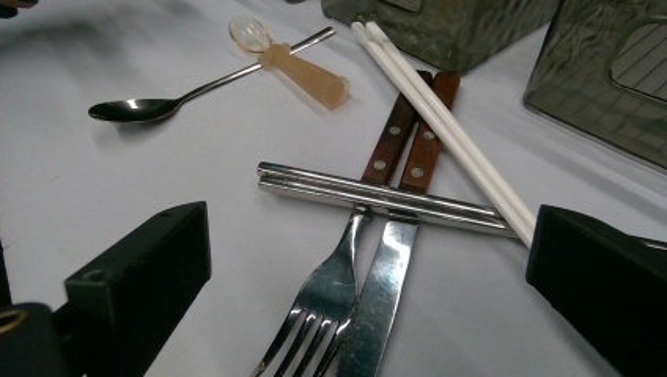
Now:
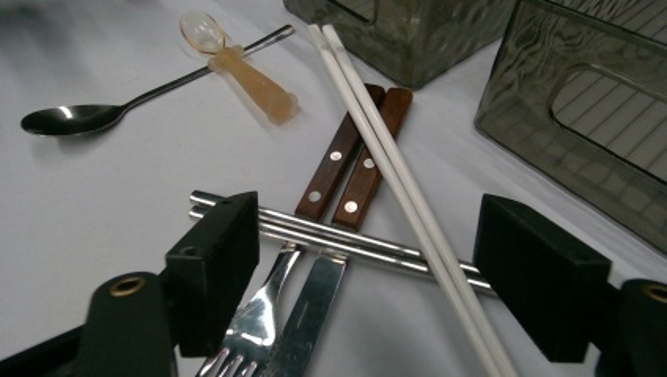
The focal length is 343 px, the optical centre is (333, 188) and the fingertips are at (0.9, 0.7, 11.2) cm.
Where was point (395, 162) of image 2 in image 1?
[454, 134]
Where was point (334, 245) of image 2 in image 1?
[404, 207]
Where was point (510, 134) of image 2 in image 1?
[563, 107]
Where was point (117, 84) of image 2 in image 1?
[169, 82]
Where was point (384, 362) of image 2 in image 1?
[468, 315]
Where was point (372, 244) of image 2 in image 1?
[443, 205]
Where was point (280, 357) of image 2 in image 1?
[363, 313]
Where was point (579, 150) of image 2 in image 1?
[643, 110]
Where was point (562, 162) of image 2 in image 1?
[622, 127]
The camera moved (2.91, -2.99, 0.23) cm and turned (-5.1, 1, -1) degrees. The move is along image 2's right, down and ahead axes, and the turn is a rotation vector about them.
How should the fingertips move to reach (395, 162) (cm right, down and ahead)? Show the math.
Same point in image 1: (454, 134)
Lens distortion: small
With the camera's turn undone = (454, 134) rotated by (5.1, -1, 1) degrees = (451, 105)
Disparity in y = 105 - 162 = -57 px
Pixels from centre = 105 - 188 = -83 px
Depth = (focal length * move down - pixels from centre * move ahead) / disparity = (343 * (-2.99) - (-83) * 0.23) / (-57) = (-1025.57 - (-19.09)) / (-57) = -1006.48 / (-57) = 17.7 cm
Right of the camera = (x - centre x) * depth / focal length = (395 - 333) * 17.7 / 343 = 3.2 cm
Down from the camera = (y - centre y) * depth / focal length = (162 - 188) * 17.7 / 343 = -1.3 cm
From the fingertips = (right, down, depth) - fingertips = (3.2, -1.3, 17.7) - (0.9, 0.7, 11.2) = (2.3, -2.0, 6.5) cm
Between the fingers? no
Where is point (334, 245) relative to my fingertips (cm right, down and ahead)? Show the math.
Same point in image 1: (404, 207)
Lens distortion: small
With the camera's turn undone = (404, 207) rotated by (5.1, -1, 1) degrees = (398, 178)
Disparity in y = 178 - 245 = -67 px
Pixels from centre = 178 - 188 = -10 px
Depth = (focal length * move down - pixels from centre * move ahead) / disparity = (343 * (-2.99) - (-10) * 0.23) / (-67) = (-1025.57 - (-2.3)) / (-67) = -1023.27 / (-67) = 15.3 cm
Right of the camera = (x - centre x) * depth / focal length = (334 - 333) * 15.3 / 343 = 0.0 cm
Down from the camera = (y - centre y) * depth / focal length = (245 - 188) * 15.3 / 343 = 2.5 cm
From the fingertips = (right, down, depth) - fingertips = (0.0, 2.5, 15.3) - (0.9, 0.7, 11.2) = (-0.9, 1.8, 4.1) cm
Between the fingers? no
